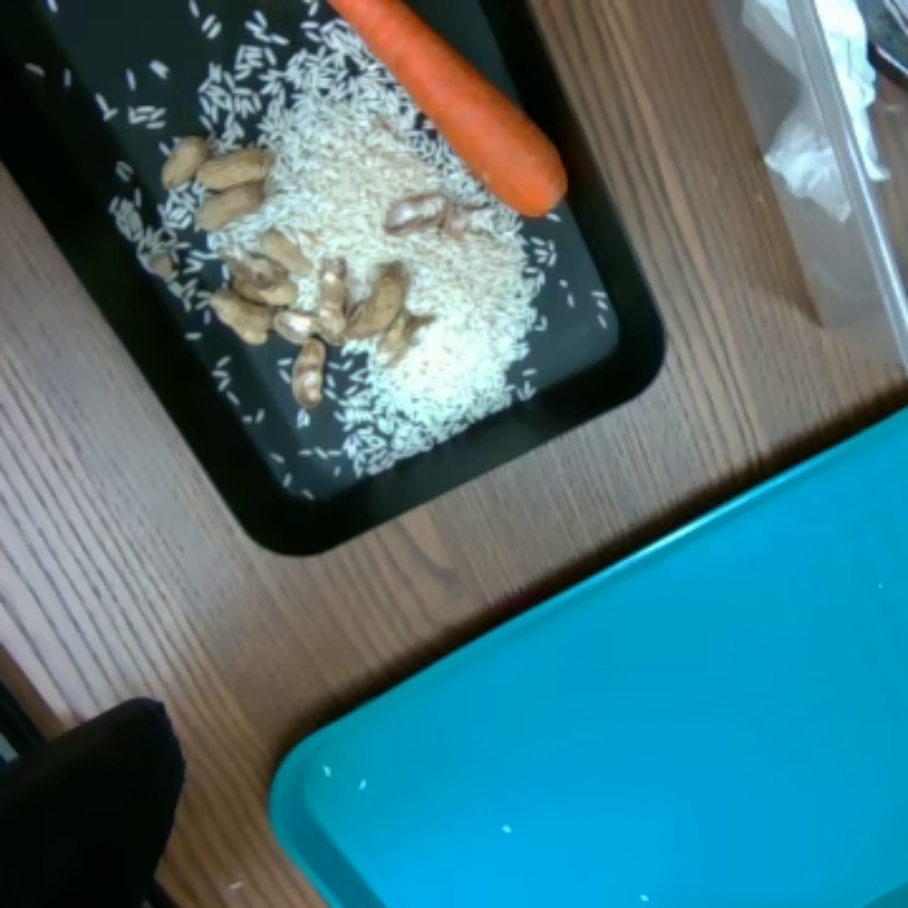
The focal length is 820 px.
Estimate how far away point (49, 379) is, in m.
0.329
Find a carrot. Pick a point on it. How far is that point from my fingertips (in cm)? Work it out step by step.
Where the fingertips would meet: at (563, 746), depth ≈ 9.5 cm
Carrot: at (498, 139), depth ≈ 31.0 cm
Forward = object depth - fingertip depth = 31.0 - 9.5 = 21.5 cm
Right of the fingertips ≈ -2.7 cm
Down from the fingertips ≈ -15.4 cm
Total distance = √(forward² + right² + down²) = √(21.5² + (-2.7)² + (-15.4)²) = 26.6 cm
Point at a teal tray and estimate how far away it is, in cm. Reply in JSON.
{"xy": [682, 745], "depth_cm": 43.2}
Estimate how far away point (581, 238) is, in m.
0.348
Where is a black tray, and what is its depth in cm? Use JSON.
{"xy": [306, 505], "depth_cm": 36.0}
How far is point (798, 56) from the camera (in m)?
0.302
